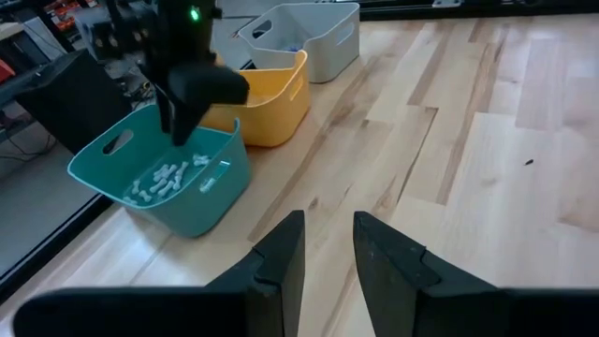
Is the separation between the small white bone at (163, 182) and the tool tip below 270mm? (Y/N) N
Estimate how far the teal bin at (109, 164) sits to the left or right of the gripper tips. (in mm) left: 272mm
How much does the wrist need to advance for the fingertips to be even with the teal bin in mm? 288mm
